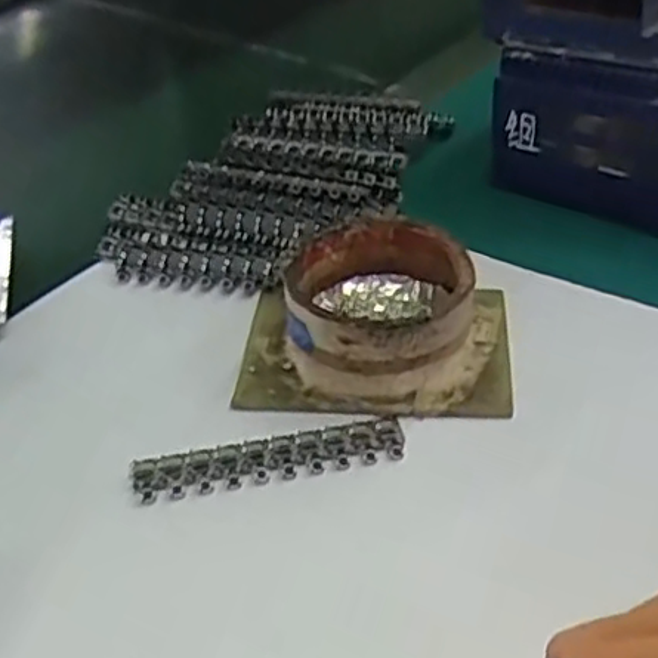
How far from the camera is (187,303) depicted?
434 mm

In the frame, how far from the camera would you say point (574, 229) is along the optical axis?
1.633 feet

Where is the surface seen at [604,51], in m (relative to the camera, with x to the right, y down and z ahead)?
(0.144, -0.145, 0.445)

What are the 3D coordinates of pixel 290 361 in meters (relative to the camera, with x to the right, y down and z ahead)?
(-0.017, 0.015, 0.394)

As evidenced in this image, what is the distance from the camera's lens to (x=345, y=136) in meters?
0.539

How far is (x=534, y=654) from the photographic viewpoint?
320mm

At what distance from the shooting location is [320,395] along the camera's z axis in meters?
0.378

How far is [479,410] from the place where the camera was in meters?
0.367

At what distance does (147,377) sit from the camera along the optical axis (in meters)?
0.395

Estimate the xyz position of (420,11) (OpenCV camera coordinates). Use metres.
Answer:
(0.095, -0.330, 0.895)

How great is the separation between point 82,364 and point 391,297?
14.8 cm

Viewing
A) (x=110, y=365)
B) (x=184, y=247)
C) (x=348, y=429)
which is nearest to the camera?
(x=348, y=429)

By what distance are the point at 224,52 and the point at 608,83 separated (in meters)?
0.355

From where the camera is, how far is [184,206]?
0.484 meters

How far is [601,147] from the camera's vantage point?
458 millimetres

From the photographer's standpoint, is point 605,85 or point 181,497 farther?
point 605,85

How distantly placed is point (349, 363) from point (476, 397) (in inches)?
2.32

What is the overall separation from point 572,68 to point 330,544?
0.283 metres

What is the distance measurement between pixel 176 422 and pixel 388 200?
0.185 m

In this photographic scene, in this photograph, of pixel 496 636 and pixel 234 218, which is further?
pixel 234 218

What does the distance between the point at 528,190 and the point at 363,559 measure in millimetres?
262

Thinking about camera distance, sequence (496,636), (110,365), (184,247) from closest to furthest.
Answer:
(496,636)
(110,365)
(184,247)

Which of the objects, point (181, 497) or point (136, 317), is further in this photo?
point (136, 317)
